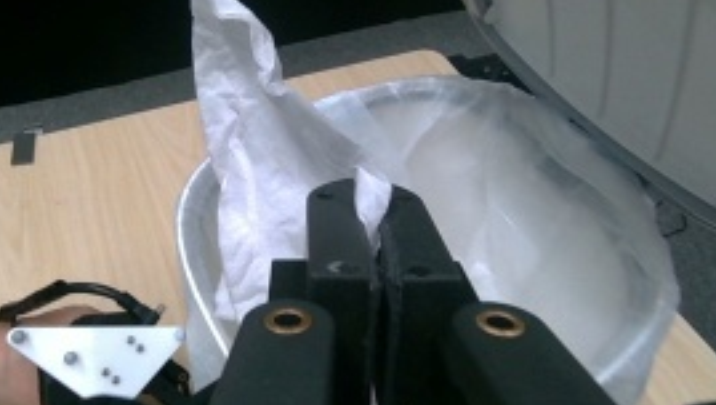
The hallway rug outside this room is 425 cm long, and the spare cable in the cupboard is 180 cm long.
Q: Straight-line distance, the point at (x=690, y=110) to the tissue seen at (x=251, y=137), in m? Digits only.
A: 0.167
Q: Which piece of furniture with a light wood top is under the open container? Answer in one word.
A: Table
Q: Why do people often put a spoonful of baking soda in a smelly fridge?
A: Baking soda helps absorb and neutralise unpleasant smells.
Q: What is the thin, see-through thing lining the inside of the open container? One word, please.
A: Bag
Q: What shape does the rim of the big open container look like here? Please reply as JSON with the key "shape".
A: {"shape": "oval"}
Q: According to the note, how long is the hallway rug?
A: 425 cm
